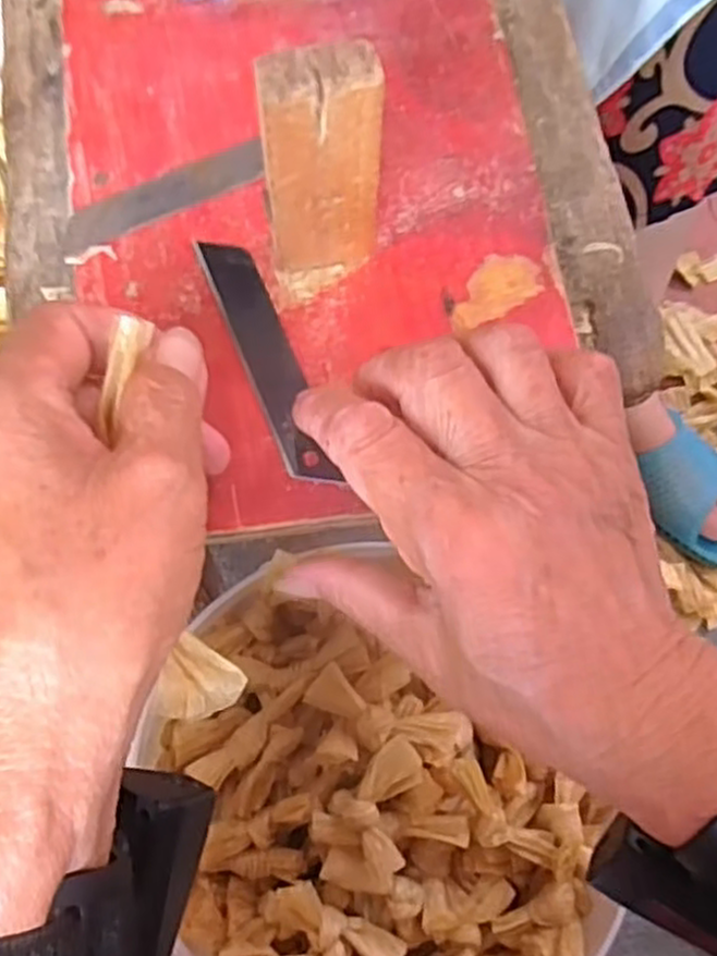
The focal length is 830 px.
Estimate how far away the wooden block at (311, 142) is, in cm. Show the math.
Endpoints: (327, 43), (349, 267)
Physical span ≈ 6.9 cm
Span in pixels = √((349 − 327)² + (267 − 43)²) = 225 px
Distance = focal length × physical span ÷ span in pixels = 830 × 6.9 ÷ 225 = 25.5 cm
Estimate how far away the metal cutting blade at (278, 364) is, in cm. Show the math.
Endpoints: (219, 244), (321, 482)
Physical span ≈ 8.8 cm
Span in pixels = √((321 − 219)² + (482 − 244)²) = 259 px
Distance = focal length × physical span ÷ span in pixels = 830 × 8.8 ÷ 259 = 28.2 cm
